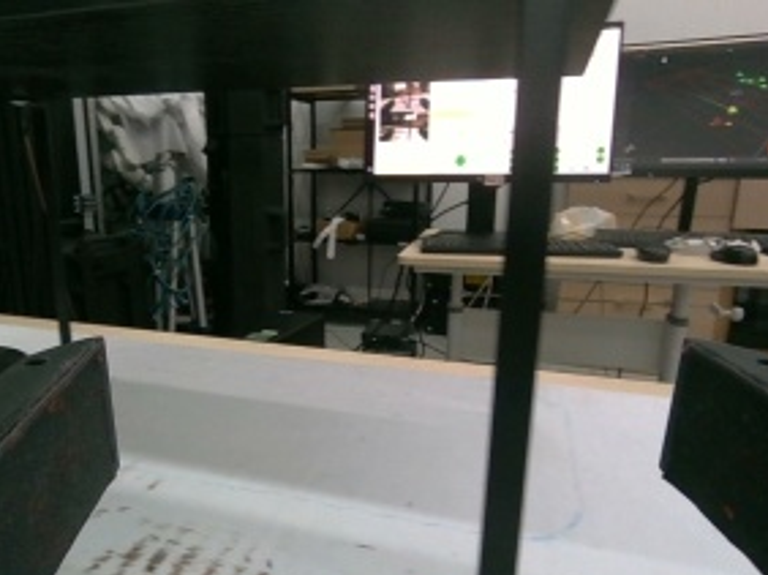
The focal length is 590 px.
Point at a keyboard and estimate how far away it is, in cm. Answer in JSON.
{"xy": [445, 241], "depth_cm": 143.6}
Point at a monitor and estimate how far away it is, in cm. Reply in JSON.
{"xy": [731, 102], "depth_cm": 134.2}
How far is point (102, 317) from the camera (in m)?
1.98
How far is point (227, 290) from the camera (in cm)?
250.8
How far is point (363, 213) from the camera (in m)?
3.31
